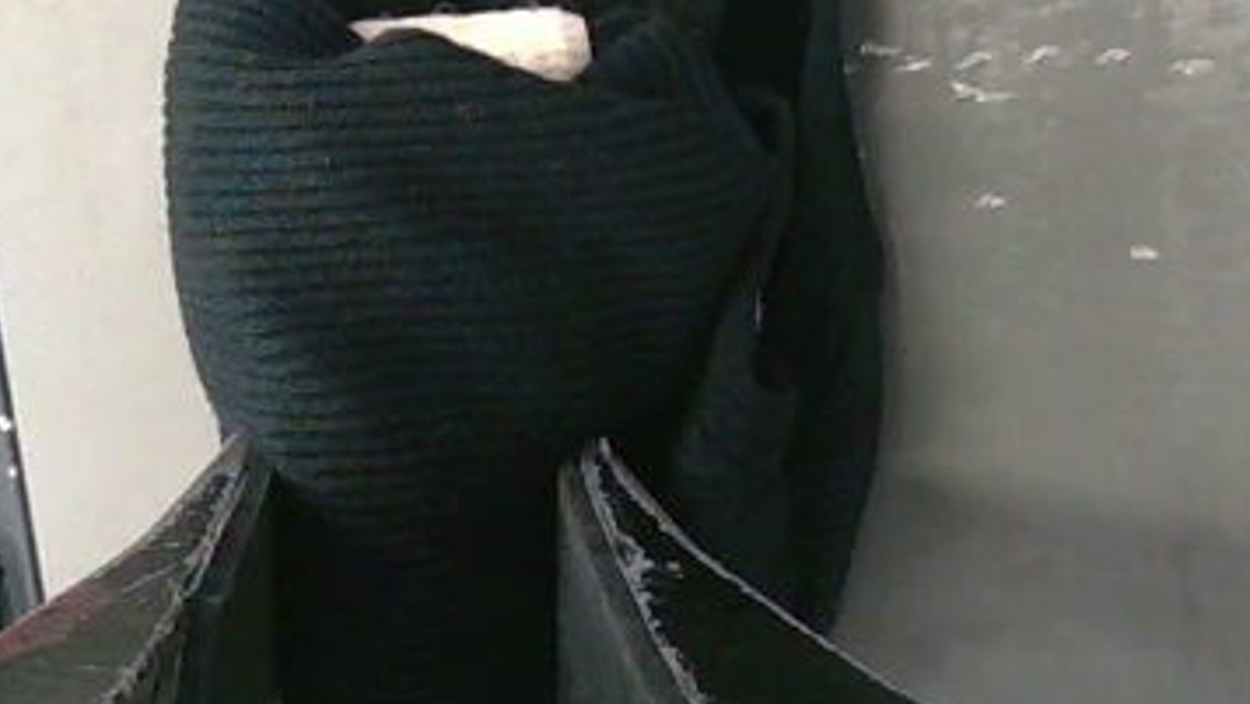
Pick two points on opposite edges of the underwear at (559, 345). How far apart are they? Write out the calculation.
True size ≈ 6.8 cm
Edge pixels: (208, 389), (878, 306)
Size in the image = √((878 − 208)² + (389 − 306)²) = 675 px
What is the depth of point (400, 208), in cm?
12.1
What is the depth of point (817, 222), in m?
0.138
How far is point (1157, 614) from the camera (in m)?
0.128
